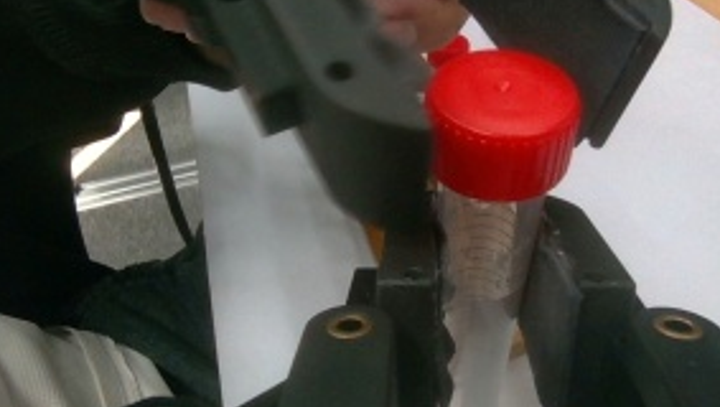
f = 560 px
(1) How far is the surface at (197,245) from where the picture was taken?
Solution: 45.7 centimetres.
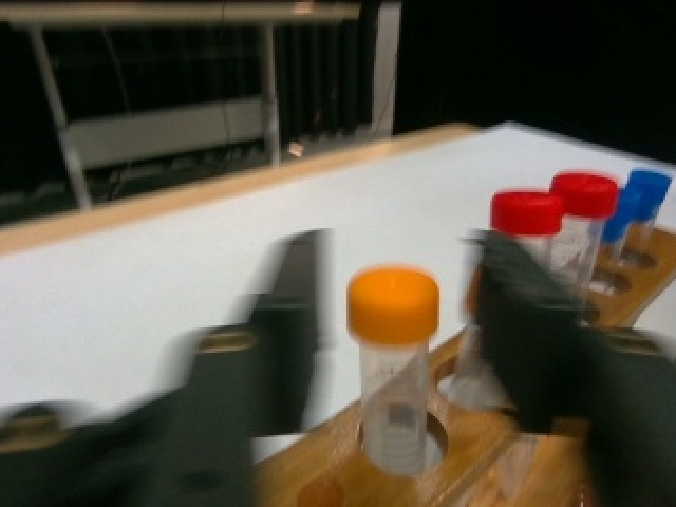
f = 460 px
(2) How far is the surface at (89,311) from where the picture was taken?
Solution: 30.2 centimetres.
